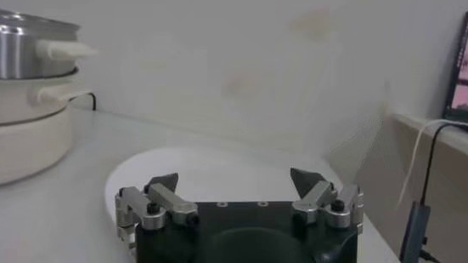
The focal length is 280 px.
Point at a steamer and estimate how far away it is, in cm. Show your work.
Pixel: (8, 94)
Endpoints: (22, 14), (22, 178)
Apparent size = 178 − 14 = 164 px
Physical size ≈ 21.9 cm
Distance from the camera = focal length × physical size ÷ apparent size = 280 × 21.9 ÷ 164 = 37.4 cm
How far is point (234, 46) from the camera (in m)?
0.682
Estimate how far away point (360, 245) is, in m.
0.390
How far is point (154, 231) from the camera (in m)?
0.143
